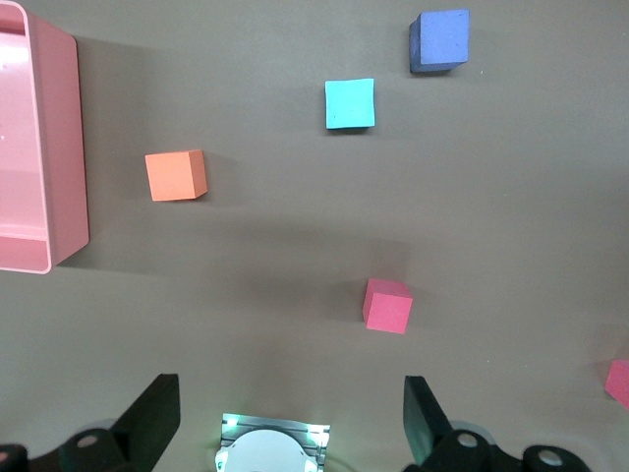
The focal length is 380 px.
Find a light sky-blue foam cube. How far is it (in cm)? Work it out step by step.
Location: (348, 97)
Opposite edges: (349, 80), (351, 127)
Size in pixels = sqrt((351 - 349)^2 + (127 - 80)^2) = 47 px
True size: about 5.7 cm
Distance from the camera = focal length * true size / size in pixels = 380 * 5.7 / 47 = 46.1 cm
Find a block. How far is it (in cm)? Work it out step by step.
Location: (439, 33)
Opposite edges: (410, 40), (468, 40)
Size in pixels = 468 - 410 = 58 px
True size: about 7.2 cm
Distance from the camera = focal length * true size / size in pixels = 380 * 7.2 / 58 = 47.2 cm
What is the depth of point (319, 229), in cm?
58.7
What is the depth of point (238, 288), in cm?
61.5
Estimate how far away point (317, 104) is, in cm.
53.8
